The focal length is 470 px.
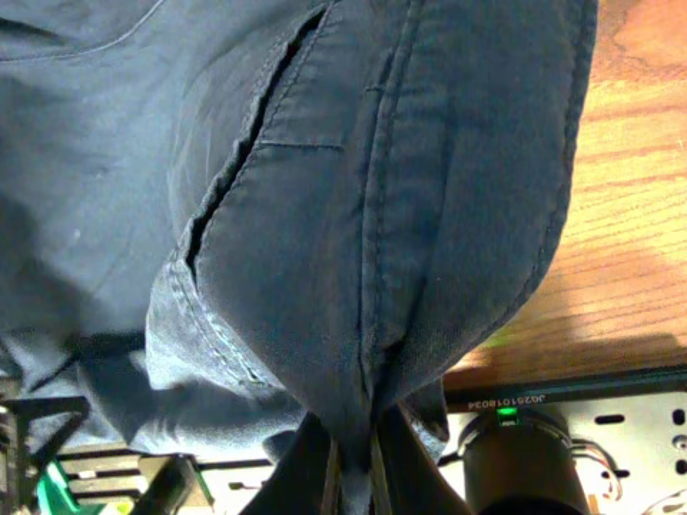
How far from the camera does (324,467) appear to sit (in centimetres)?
6.7

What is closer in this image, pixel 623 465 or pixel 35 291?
pixel 623 465

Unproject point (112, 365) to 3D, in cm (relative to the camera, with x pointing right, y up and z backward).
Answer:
(-16.9, -7.9, -34.2)

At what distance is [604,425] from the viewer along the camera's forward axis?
10.09 inches

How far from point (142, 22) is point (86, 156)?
0.309 ft

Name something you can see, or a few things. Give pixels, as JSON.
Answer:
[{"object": "cloth", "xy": [384, 215]}]

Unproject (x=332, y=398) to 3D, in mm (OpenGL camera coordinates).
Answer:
(-2, -26, -87)

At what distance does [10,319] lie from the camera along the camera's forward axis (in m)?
0.352

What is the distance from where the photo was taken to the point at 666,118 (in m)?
0.228

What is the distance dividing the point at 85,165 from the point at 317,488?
30.5cm

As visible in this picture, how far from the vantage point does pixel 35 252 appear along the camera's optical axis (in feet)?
1.096

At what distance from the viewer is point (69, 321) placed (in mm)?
345

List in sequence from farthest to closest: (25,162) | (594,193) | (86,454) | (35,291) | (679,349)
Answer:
(86,454) → (35,291) → (25,162) → (679,349) → (594,193)

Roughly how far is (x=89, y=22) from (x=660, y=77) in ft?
1.011

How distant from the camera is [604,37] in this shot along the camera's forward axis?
0.724 feet

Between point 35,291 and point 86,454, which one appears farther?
point 86,454

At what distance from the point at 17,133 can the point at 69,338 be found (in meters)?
0.149

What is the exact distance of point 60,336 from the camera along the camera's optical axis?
35.0cm
